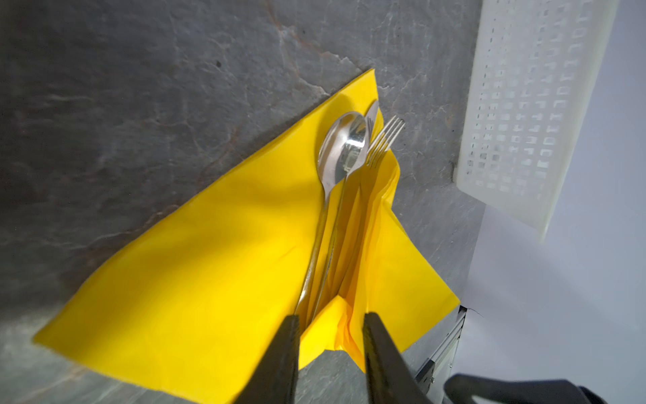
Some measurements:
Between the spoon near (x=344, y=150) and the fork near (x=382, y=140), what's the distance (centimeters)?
It's about 6.1 cm.
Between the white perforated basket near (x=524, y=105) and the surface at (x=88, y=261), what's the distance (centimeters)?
It's about 34.4 cm.
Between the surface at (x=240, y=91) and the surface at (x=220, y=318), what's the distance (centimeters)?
It's about 10.7 cm.
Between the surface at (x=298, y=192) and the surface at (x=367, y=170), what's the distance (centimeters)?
It's about 6.6 cm.
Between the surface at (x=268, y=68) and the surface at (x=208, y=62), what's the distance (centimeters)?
It's about 2.8 cm.
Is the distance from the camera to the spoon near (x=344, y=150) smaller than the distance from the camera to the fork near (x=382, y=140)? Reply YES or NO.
YES.
